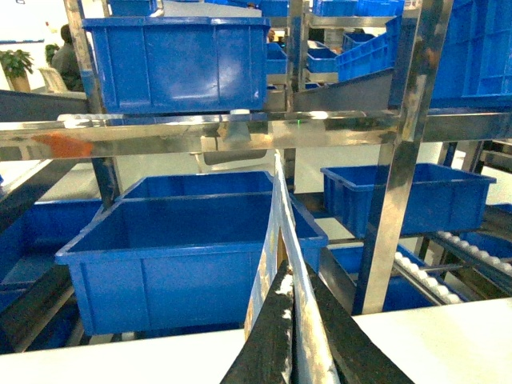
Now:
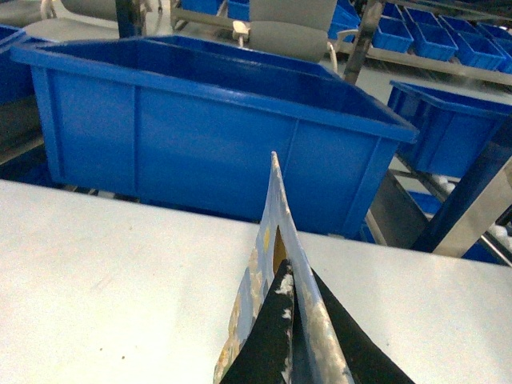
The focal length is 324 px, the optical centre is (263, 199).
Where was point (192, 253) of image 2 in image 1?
[201, 363]
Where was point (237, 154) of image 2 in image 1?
[215, 282]
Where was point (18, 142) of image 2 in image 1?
[45, 308]
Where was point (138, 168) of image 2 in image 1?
[149, 310]
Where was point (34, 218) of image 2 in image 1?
[90, 370]
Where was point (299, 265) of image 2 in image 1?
on the gripper
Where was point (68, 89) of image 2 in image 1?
[95, 271]
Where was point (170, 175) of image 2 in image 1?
[173, 308]
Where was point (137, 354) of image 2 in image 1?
out of view
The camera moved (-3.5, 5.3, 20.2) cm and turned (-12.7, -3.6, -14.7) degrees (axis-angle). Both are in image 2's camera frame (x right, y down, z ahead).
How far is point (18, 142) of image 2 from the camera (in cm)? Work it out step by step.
Match in image 1: (45, 308)
Lens distortion: small
With the camera's turn undone = (45, 308) rotated by (12.7, 3.6, 14.7) degrees = (69, 179)
Shift in x = 69 − 18 = 51 px
Pixels from centre = 69 − 263 = -194 px
Depth = (focal length × move right − pixels from centre × move ahead) ÷ shift = (324 × (-3.5) − (-194) × 20.2) ÷ 51 = (-1134 − (-3918.8)) ÷ 51 = 2784.8 ÷ 51 = 54.6 cm
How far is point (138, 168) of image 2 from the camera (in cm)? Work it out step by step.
Match in image 1: (149, 310)
Lens distortion: small
With the camera's turn undone = (149, 310) rotated by (12.7, 3.6, 14.7) degrees = (161, 206)
Shift in y = 206 − 168 = 38 px
Pixels from centre = 206 − 199 = 7 px
Depth = (focal length × move down − pixels from centre × move ahead) ÷ shift = (324 × 5.3 − 7 × 20.2) ÷ 38 = (1717.2 − 141.4) ÷ 38 = 1575.8 ÷ 38 = 41.5 cm
